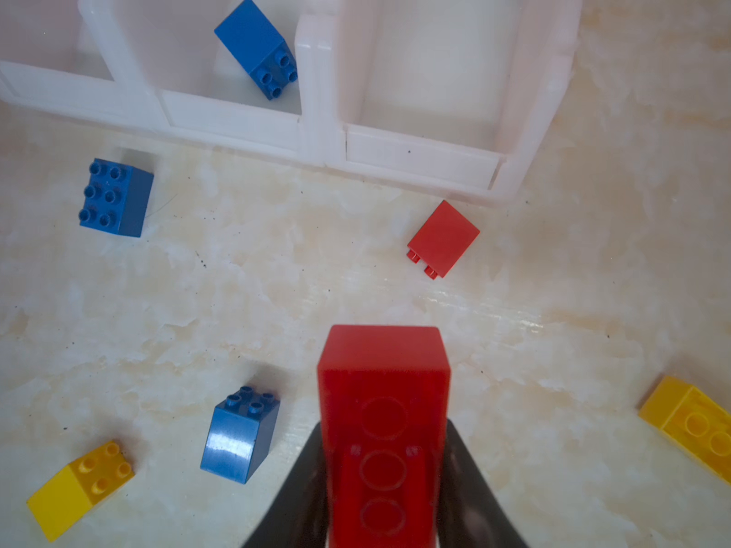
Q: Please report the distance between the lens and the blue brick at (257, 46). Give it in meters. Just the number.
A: 0.197
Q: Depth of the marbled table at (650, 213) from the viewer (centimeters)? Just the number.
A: 19.6
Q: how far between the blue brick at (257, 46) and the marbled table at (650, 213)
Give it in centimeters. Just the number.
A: 28.1
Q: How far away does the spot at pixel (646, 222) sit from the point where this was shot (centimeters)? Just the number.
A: 19.7
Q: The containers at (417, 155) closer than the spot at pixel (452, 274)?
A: Yes
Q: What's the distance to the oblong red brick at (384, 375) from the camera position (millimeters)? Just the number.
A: 70
